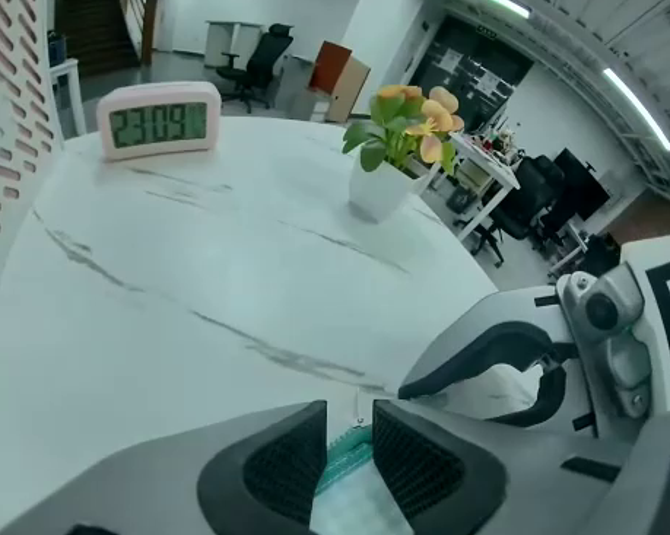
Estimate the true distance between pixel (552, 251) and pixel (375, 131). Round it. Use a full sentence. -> distance from pixel (552, 251) to pixel (375, 131) is roughly 436 centimetres
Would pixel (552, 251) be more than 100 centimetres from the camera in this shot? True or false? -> true
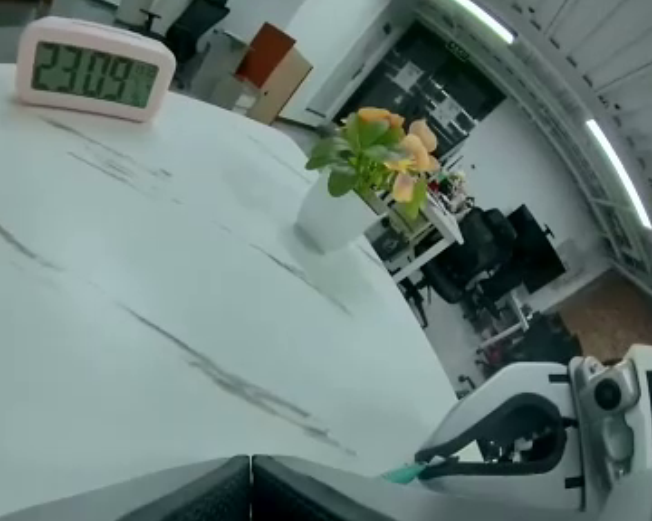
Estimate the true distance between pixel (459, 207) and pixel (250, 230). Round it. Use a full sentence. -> distance from pixel (459, 207) to pixel (250, 230) is roughly 292 centimetres
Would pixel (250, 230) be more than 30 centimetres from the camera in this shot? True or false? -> false
